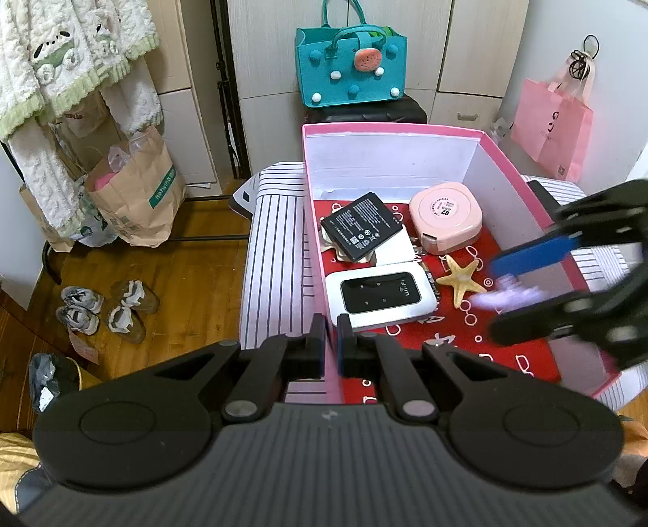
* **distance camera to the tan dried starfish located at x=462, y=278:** 27.1 centimeters
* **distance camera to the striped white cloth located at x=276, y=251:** 31.0 centimeters
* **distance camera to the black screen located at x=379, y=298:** 25.9 centimeters
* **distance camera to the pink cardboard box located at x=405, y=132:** 28.5 centimeters
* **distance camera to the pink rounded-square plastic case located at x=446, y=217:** 29.2 centimeters
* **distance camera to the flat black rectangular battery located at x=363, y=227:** 27.8 centimeters
